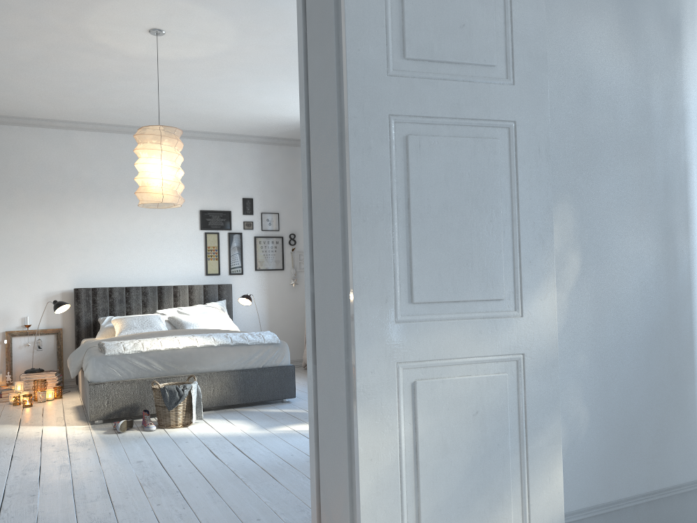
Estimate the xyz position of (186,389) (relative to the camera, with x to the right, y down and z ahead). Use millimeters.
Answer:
(-1166, 918, 4443)

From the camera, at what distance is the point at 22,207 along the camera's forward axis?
6.44 metres

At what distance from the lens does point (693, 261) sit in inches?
98.4

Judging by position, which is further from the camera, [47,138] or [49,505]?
[47,138]

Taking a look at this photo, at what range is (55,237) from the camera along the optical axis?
6563 mm

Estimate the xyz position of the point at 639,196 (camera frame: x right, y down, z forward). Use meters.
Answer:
(1.11, -0.25, 2.38)

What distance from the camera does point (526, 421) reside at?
1891mm

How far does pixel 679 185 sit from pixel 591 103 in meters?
0.54

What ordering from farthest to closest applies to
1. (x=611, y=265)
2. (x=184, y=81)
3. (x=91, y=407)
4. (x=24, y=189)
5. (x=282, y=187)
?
(x=282, y=187) > (x=24, y=189) > (x=184, y=81) > (x=91, y=407) > (x=611, y=265)

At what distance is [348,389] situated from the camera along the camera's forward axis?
182 cm

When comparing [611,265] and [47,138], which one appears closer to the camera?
[611,265]

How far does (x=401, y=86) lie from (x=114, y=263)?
5.70m

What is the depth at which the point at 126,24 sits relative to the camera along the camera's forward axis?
4.27 m

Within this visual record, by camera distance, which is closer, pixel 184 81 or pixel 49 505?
pixel 49 505

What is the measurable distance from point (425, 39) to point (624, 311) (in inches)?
49.5

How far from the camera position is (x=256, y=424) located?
4509 mm

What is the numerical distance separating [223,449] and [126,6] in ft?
9.43

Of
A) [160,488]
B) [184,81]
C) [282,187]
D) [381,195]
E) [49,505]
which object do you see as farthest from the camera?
[282,187]

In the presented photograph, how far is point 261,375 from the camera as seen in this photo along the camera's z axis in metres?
5.20

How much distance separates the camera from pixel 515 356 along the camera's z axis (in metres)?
1.89

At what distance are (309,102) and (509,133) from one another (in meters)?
0.65

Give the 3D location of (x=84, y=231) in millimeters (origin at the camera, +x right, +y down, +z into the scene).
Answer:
(-2846, -327, 6685)

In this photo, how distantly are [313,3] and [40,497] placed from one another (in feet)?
8.66
